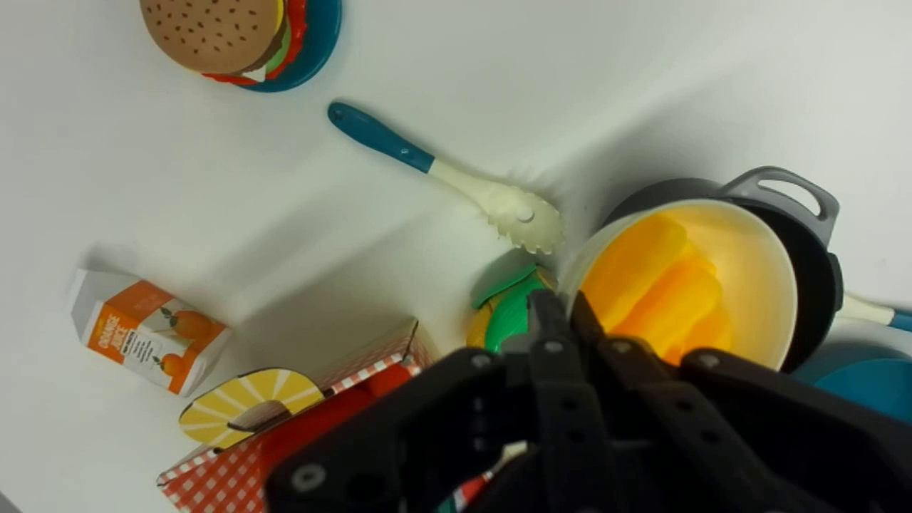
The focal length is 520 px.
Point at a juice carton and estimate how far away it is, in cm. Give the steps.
Position in the image: (153, 330)
Edge pixels: (75, 291), (213, 366)
Size in pixels = sqrt((213 - 75)^2 + (366 - 291)^2) = 157 px
Actual size: about 10.5 cm
Distance = focal length * actual size / size in pixels = 520 * 10.5 / 157 = 34.8 cm
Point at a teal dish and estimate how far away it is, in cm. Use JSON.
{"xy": [868, 385], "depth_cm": 37.7}
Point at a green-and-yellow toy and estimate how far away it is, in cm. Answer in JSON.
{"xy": [514, 313], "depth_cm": 33.5}
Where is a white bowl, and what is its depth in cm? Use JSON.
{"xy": [767, 285], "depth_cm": 18.7}
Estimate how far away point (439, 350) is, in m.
0.386
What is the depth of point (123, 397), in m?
0.415
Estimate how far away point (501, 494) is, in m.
0.086
